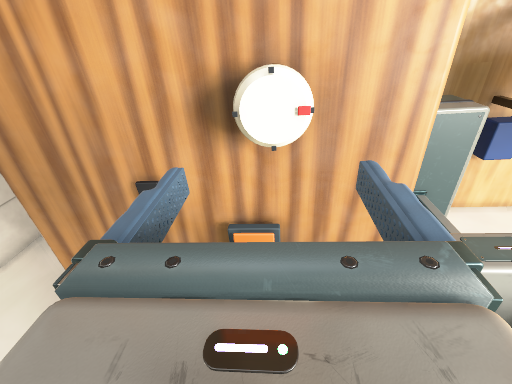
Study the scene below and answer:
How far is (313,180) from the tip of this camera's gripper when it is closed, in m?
0.244

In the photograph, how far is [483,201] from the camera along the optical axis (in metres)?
1.318

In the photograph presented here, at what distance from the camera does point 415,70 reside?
305mm

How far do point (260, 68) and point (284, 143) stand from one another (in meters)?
0.087

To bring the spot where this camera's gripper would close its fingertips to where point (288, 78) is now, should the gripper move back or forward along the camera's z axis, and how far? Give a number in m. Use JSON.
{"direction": "forward", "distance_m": 0.100}

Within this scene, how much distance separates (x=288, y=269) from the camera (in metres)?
0.068

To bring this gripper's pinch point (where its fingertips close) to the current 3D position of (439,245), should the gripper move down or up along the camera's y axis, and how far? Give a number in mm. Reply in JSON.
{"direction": "down", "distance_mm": 25}

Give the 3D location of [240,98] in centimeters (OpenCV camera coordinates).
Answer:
(-1.7, -10.4, 27.8)

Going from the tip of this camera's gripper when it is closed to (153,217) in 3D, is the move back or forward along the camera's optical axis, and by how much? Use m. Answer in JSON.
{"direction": "back", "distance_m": 0.041}

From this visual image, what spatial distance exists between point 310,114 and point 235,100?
0.087m

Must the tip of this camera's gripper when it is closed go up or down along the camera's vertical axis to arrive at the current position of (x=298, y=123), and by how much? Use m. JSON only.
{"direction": "up", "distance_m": 0.069}

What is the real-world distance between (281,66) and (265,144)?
0.285 ft

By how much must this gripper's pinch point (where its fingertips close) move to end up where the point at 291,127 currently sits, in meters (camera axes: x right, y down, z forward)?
(0.032, -0.066, 0.126)

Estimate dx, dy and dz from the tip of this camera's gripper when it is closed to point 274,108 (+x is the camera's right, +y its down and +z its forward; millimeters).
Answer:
(12, -84, 117)

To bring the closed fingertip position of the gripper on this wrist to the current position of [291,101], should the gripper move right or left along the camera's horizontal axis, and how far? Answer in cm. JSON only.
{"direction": "right", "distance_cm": 3.0}

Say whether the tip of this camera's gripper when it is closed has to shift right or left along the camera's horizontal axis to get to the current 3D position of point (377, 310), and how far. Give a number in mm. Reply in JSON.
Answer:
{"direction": "right", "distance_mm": 18}

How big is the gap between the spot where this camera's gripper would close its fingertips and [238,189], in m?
0.251

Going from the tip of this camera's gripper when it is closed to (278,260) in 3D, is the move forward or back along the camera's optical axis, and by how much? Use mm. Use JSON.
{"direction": "back", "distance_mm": 92}

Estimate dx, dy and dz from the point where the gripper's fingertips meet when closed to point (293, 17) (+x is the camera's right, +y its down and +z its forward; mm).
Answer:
(34, -191, 123)

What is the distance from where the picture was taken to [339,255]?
7.1 cm
